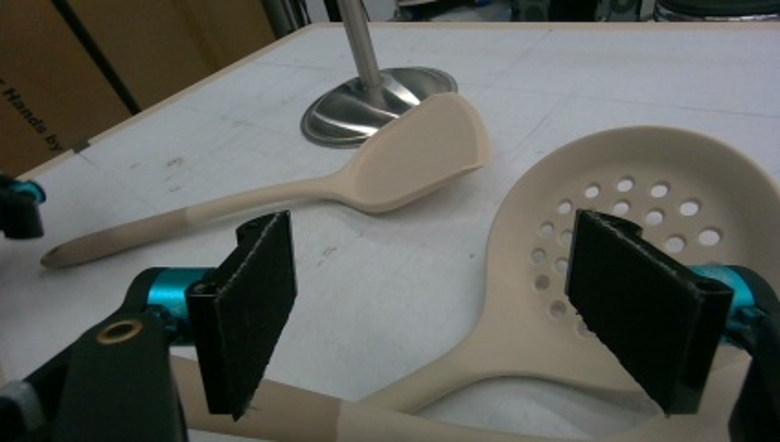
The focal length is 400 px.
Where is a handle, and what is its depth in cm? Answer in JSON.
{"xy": [103, 244], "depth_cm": 28.1}
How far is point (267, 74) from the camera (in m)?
0.516
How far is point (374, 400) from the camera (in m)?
0.149
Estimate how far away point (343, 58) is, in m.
0.494
